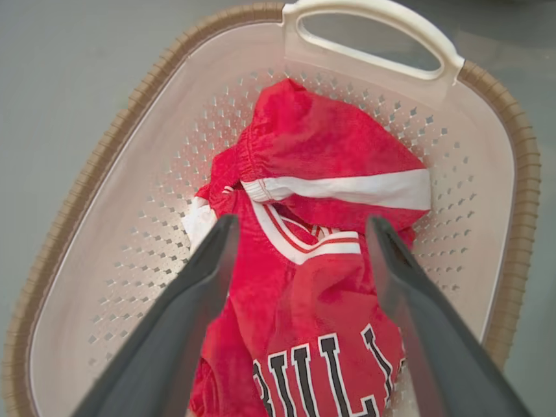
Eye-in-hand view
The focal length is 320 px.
Order the spot at (553, 91) and the spot at (462, 199) by distance to the camera: which is closest?
spot at (462, 199)
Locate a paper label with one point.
Not in frame
What's the camera's distance to the jersey at (319, 374)? Use centimeters. Round it.
20
Which of the two, the spot at (502, 191) or the spot at (548, 147), is further from the camera?
spot at (548, 147)
